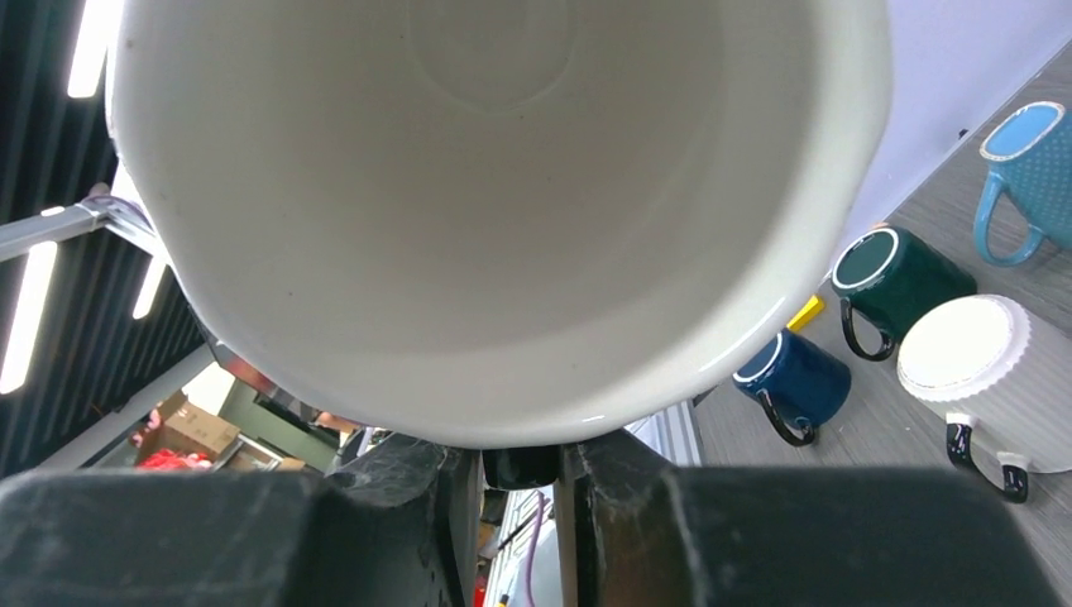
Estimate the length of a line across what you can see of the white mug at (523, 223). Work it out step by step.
Real size ≈ 9.9 cm
Opposite edges: (154, 223), (841, 223)
Apparent size = 841 − 154 = 687 px
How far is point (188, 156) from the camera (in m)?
0.080
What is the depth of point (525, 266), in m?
0.108
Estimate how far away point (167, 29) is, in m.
0.074
